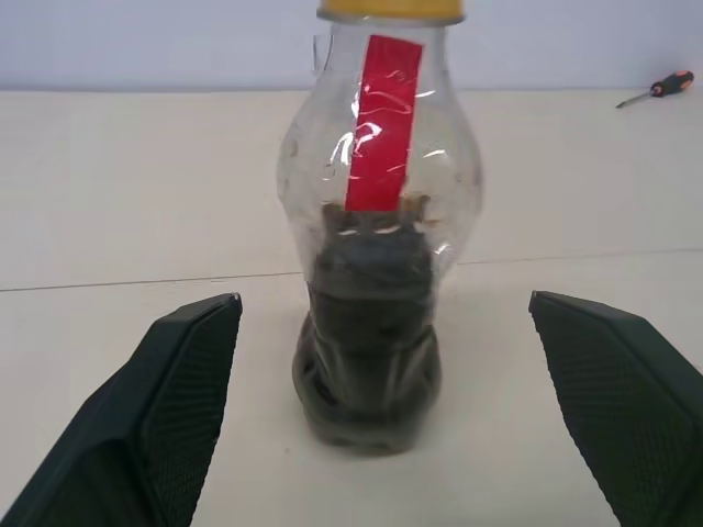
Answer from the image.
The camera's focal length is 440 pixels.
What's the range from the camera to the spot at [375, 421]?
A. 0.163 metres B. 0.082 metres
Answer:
A
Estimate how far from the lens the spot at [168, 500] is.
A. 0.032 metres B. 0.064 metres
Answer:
B
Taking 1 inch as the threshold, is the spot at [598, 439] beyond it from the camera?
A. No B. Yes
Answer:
B
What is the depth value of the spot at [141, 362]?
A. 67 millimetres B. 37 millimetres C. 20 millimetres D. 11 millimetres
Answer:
A
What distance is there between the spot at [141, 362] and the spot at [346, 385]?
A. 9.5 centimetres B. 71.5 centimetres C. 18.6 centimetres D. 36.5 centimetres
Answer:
A
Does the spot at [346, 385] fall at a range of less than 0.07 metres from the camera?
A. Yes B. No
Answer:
B
